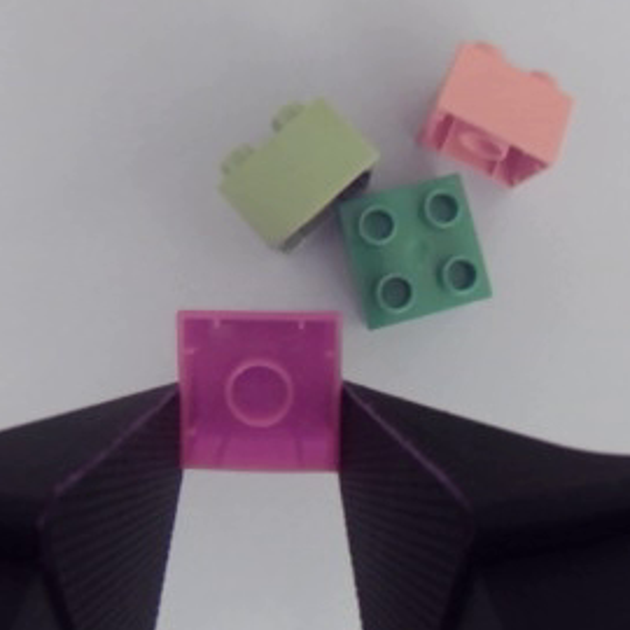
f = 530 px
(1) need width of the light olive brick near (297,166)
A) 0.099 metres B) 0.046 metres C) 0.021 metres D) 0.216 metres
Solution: C
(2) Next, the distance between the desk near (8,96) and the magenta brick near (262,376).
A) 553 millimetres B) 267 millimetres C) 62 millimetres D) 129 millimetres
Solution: D
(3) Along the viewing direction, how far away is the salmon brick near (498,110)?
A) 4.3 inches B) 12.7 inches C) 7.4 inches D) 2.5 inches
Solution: A
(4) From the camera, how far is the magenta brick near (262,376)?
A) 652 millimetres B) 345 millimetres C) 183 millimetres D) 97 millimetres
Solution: D
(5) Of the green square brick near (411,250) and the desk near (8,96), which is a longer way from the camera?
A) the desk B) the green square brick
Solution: A
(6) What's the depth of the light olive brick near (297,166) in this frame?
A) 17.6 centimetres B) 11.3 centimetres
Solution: B
